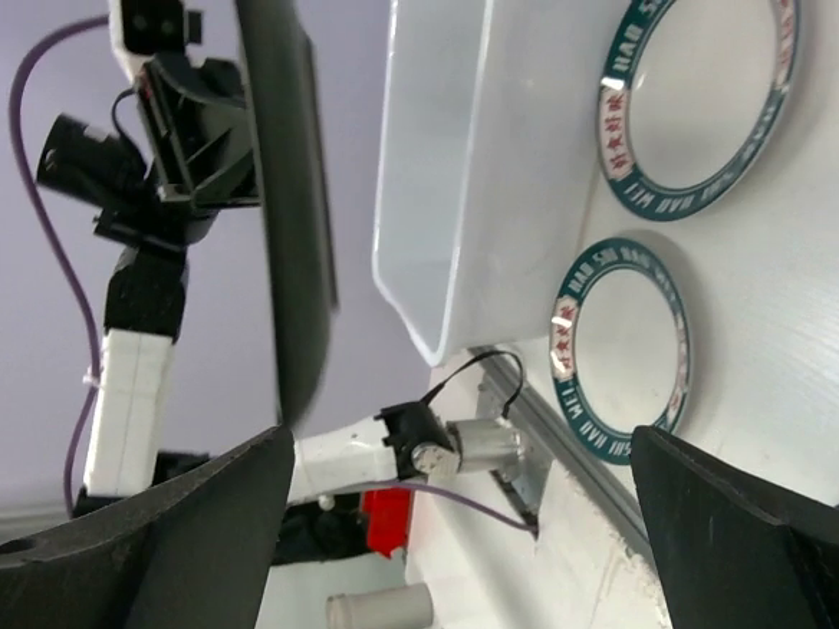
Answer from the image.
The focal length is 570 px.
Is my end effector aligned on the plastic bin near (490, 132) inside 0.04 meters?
No.
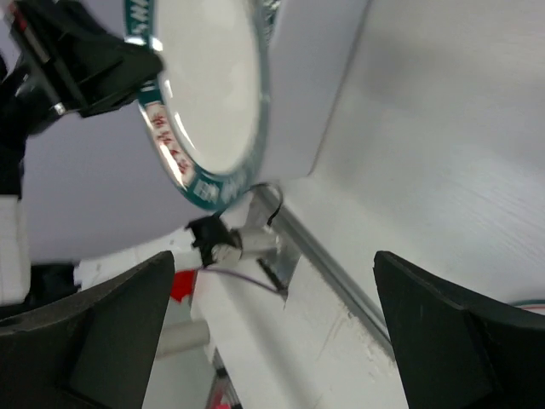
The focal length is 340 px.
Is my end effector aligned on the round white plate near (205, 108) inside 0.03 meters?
No.
